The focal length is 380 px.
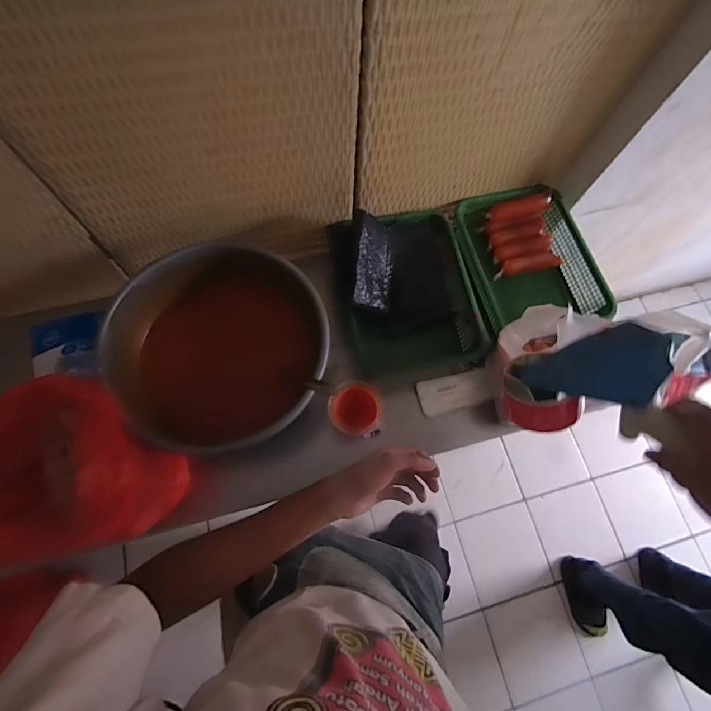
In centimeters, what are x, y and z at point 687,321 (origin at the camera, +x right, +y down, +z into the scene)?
(50.4, -5.1, 57.5)

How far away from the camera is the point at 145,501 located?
0.572 metres

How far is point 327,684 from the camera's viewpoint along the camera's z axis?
0.898 feet

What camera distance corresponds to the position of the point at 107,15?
44.1 cm

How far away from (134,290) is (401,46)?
0.557 m

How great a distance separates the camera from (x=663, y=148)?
754 millimetres

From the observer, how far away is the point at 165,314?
0.721 meters

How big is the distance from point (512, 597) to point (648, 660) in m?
0.449

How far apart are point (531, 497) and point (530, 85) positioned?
1.407 metres

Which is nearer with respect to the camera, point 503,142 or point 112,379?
point 112,379

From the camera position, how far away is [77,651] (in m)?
0.268

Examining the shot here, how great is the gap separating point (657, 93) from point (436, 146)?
36.9cm

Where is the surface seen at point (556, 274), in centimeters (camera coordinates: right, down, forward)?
(47.0, -18.9, 88.5)

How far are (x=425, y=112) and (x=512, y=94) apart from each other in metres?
0.150

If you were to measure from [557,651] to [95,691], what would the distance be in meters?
1.653

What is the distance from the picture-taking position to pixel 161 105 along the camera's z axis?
0.536 m

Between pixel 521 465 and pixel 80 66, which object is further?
pixel 521 465

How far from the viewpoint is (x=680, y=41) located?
1.925 ft

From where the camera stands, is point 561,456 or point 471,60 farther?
point 561,456

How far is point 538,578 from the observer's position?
141.8cm

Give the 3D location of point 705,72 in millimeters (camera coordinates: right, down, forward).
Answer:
(537, -435, 581)

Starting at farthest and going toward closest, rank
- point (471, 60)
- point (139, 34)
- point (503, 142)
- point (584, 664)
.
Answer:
point (584, 664) → point (503, 142) → point (471, 60) → point (139, 34)

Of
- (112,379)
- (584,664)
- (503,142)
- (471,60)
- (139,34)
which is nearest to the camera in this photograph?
(139,34)
